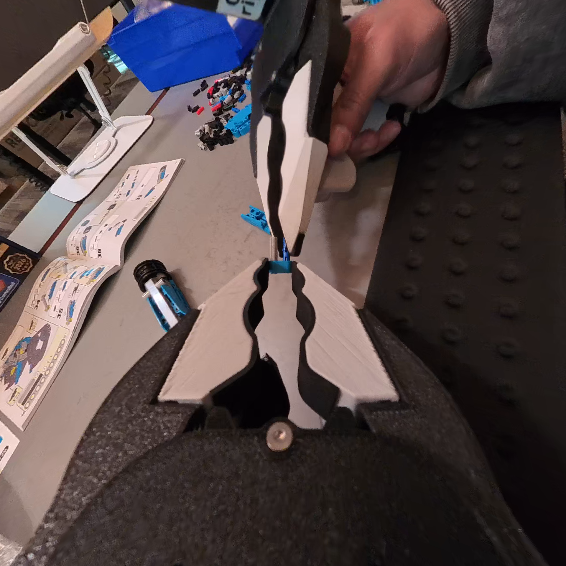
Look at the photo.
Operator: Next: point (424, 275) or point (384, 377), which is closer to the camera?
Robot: Point (384, 377)
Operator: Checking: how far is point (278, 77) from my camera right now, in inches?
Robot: 5.8 in
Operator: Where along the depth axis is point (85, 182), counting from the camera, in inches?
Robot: 17.5 in
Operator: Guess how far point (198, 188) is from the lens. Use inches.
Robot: 12.4 in
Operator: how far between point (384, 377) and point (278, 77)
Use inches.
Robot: 7.0 in
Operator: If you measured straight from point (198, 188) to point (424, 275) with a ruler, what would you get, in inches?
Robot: 11.3 in
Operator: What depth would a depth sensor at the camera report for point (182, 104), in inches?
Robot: 17.9 in
